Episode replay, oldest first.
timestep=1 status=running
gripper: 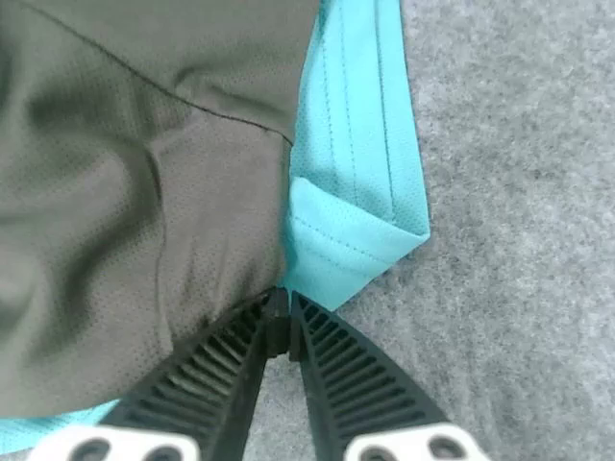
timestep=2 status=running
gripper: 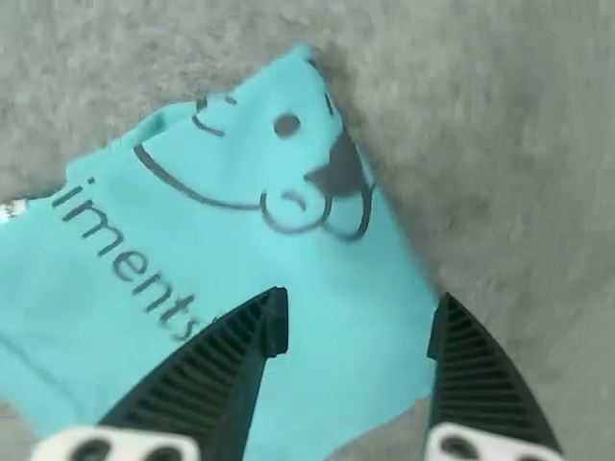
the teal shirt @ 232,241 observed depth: 0.19 metres.
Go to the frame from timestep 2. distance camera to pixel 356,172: 0.19 metres.
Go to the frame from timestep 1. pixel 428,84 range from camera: 0.15 metres.
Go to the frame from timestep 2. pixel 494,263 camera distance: 0.20 metres.
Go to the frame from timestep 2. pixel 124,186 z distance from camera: 0.18 metres.
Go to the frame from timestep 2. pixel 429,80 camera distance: 0.19 metres.
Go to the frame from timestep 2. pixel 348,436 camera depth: 0.20 metres.
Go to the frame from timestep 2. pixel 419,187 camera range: 0.19 metres.
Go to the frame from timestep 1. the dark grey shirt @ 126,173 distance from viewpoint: 0.14 metres.
